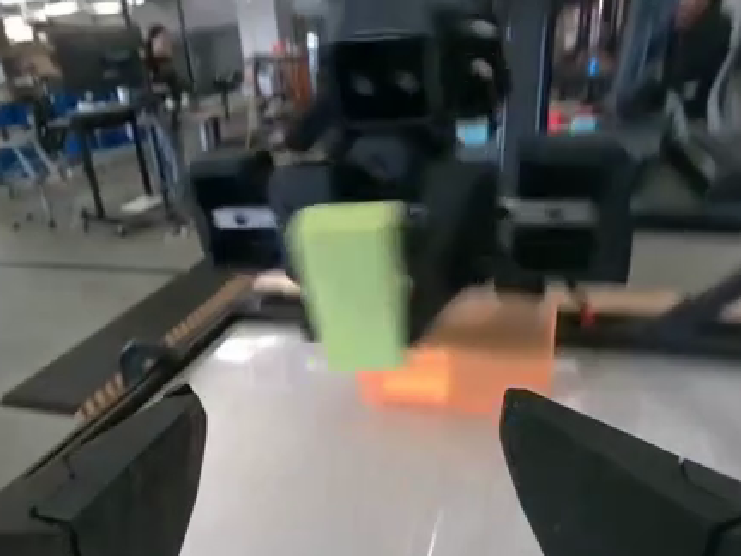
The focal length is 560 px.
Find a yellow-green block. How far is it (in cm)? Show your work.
Pixel: (343, 234)
Edge pixels: (301, 287), (403, 285)
Apparent size = √((403 - 301)² + (287 - 285)²) = 102 px
True size ≈ 3.3 cm
Distance from the camera = focal length · true size / apparent size = 560 · 3.3 / 102 = 18.1 cm
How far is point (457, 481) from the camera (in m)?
0.435
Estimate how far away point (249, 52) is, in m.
4.853
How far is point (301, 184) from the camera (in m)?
0.237
